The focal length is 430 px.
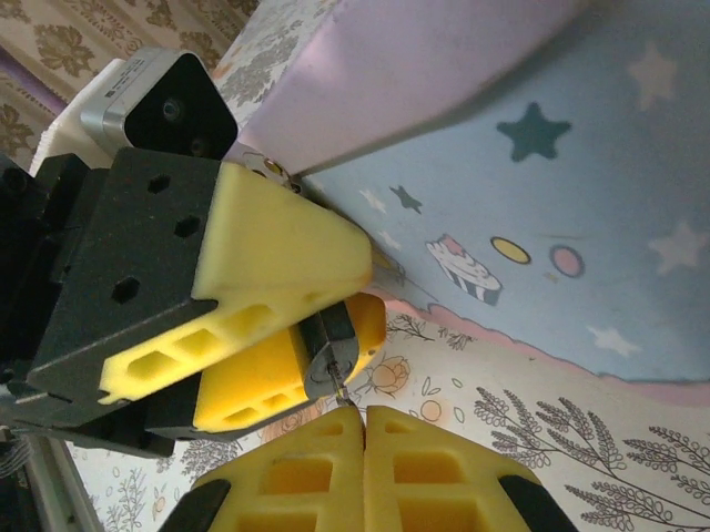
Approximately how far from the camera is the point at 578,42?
1.47 inches

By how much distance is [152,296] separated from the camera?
0.262 feet

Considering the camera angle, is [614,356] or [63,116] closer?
[614,356]

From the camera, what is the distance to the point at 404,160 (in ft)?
0.218

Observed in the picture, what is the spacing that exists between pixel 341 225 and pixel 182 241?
34 mm

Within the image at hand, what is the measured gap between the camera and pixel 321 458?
0.071 meters

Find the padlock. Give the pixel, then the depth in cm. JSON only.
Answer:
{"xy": [330, 346], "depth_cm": 10.3}

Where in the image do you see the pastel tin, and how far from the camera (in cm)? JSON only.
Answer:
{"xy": [533, 167], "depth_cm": 5.0}

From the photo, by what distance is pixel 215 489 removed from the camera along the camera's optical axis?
62mm

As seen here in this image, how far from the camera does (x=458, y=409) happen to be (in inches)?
6.35

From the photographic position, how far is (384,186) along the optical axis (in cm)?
7.7

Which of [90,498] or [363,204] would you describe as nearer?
[363,204]

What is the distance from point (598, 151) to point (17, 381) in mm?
108

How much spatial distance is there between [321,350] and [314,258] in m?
0.025

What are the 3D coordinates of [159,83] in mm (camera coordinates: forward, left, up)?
(143, 66, 61)

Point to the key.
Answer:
[340,394]

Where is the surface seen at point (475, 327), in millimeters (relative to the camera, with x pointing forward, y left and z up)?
(97, -26, -14)

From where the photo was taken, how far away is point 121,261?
0.086 meters
